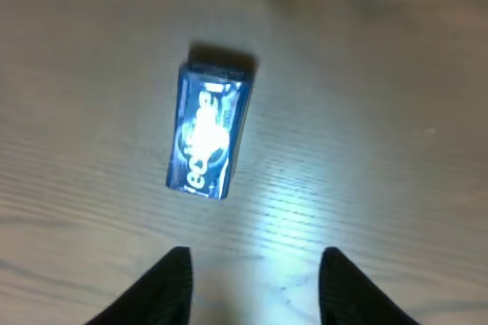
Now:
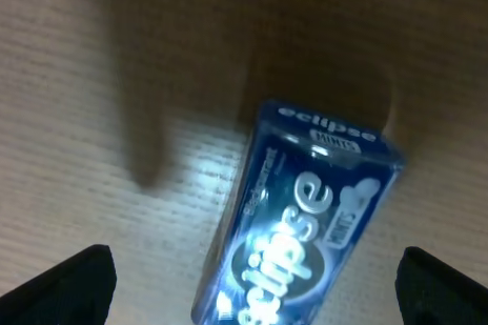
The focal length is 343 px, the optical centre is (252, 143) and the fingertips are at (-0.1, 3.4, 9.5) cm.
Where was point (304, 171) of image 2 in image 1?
[201, 90]
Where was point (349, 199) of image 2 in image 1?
[226, 102]
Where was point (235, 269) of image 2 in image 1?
[180, 148]
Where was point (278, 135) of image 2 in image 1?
[187, 74]
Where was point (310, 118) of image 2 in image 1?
[208, 66]
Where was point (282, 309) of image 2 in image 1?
[208, 170]
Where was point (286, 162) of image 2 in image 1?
[192, 86]
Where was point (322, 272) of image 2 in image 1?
[224, 145]
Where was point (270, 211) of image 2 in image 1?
[190, 113]
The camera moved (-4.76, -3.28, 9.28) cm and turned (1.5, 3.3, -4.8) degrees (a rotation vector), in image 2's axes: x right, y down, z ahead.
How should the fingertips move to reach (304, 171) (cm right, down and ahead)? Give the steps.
Match in image 1: (201, 90)
Lens distortion: small
With the camera's turn undone = (201, 90) rotated by (-1.5, -3.3, 4.8) degrees = (185, 94)
Disparity in x = 185 - 304 = -119 px
Pixels from centre = 185 - 252 = -67 px
Depth = (focal length * move right - pixels from centre * move ahead) / disparity = (343 * (-4.76) - (-67) * 9.28) / (-119) = (-1632.68 - (-621.76)) / (-119) = -1010.92 / (-119) = 8.5 cm
Right of the camera = (x - centre x) * depth / focal length = (304 - 252) * 8.5 / 343 = 1.3 cm
Down from the camera = (y - centre y) * depth / focal length = (171 - 143) * 8.5 / 343 = 0.7 cm
Offset = (right, down, depth) - fingertips = (1.3, 0.7, 8.5) - (-0.1, 3.4, 9.5) = (1.4, -2.7, -1.0) cm
Would the fingertips close on that exact spot? no
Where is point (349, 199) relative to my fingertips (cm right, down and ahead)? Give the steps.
Match in image 1: (226, 102)
Lens distortion: small
With the camera's turn undone = (226, 102) rotated by (-1.5, -3.3, 4.8) degrees = (209, 108)
Disparity in x = 209 - 349 = -140 px
Pixels from centre = 209 - 252 = -43 px
Depth = (focal length * move right - pixels from centre * move ahead) / disparity = (343 * (-4.76) - (-43) * 9.28) / (-140) = (-1632.68 - (-399.04)) / (-140) = -1233.64 / (-140) = 8.8 cm
Right of the camera = (x - centre x) * depth / focal length = (349 - 252) * 8.8 / 343 = 2.5 cm
Down from the camera = (y - centre y) * depth / focal length = (199 - 143) * 8.8 / 343 = 1.4 cm
Offset = (right, down, depth) - fingertips = (2.5, 1.4, 8.8) - (-0.1, 3.4, 9.5) = (2.6, -2.0, -0.7) cm
Would the fingertips close on that exact spot? no
